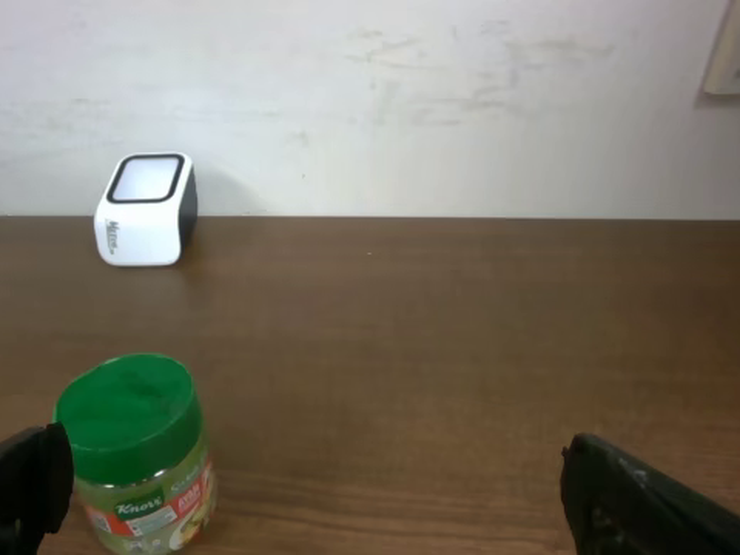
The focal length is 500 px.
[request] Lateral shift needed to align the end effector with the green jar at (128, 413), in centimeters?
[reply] 8.1cm to the left
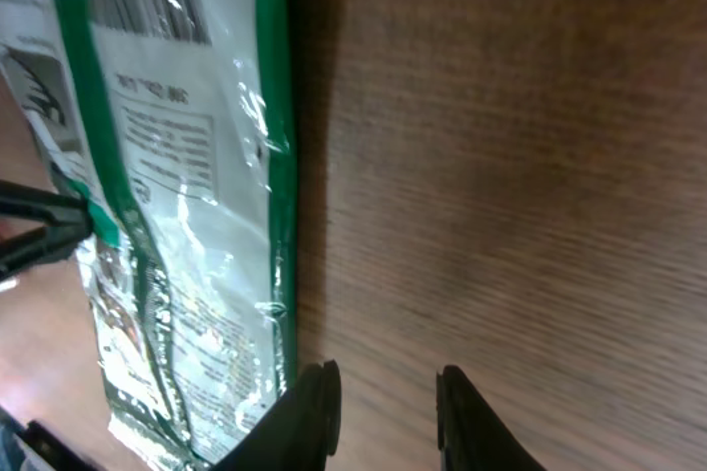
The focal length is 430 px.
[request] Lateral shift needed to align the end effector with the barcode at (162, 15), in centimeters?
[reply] 5.1cm to the left
